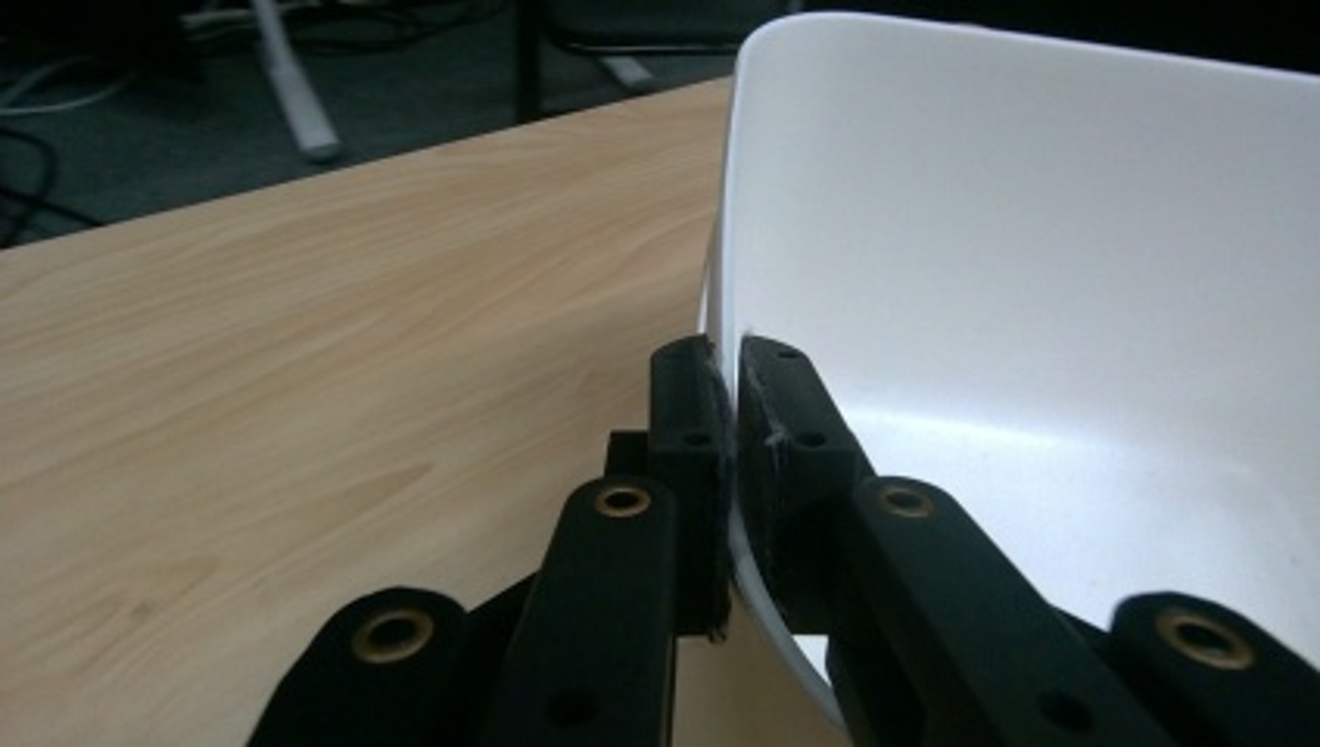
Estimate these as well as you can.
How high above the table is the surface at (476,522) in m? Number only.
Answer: 0.000
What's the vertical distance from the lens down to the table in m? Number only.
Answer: 0.216
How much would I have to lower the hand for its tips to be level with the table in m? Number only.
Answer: 0.126
